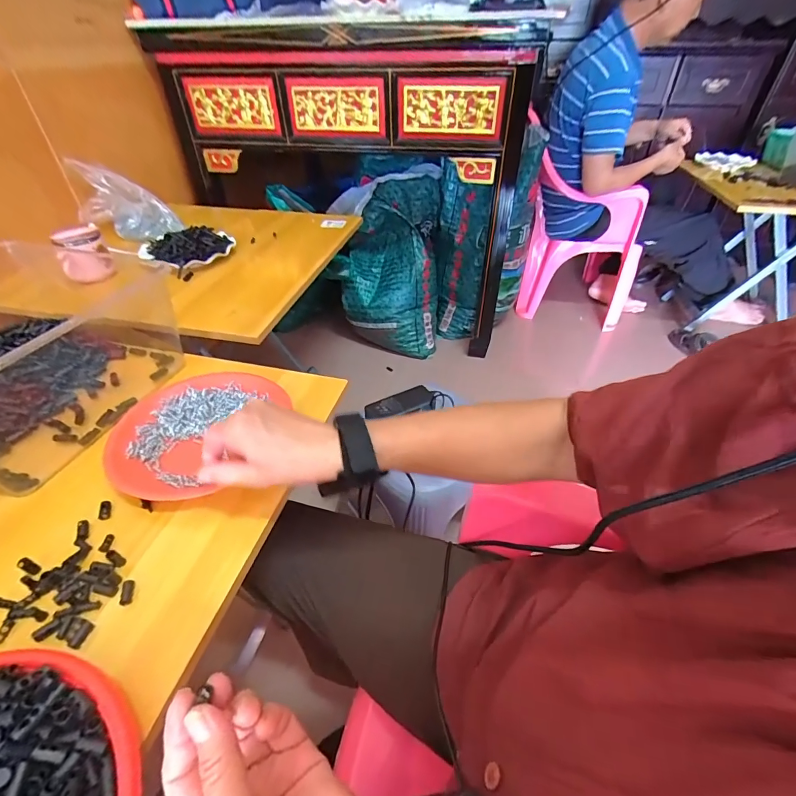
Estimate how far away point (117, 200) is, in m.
0.886
